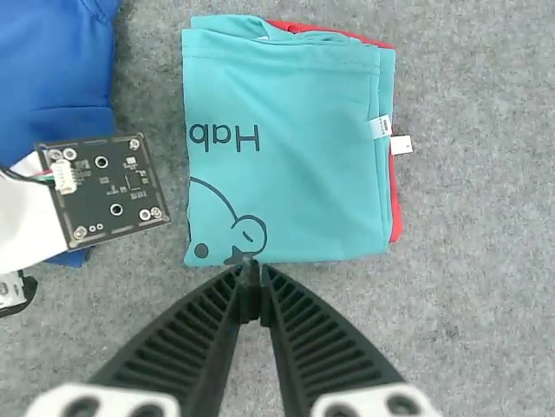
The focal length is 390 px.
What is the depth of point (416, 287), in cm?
33.3
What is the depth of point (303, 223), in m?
0.276
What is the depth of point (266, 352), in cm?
30.1
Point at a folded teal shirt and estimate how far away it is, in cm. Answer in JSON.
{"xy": [285, 166], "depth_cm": 27.5}
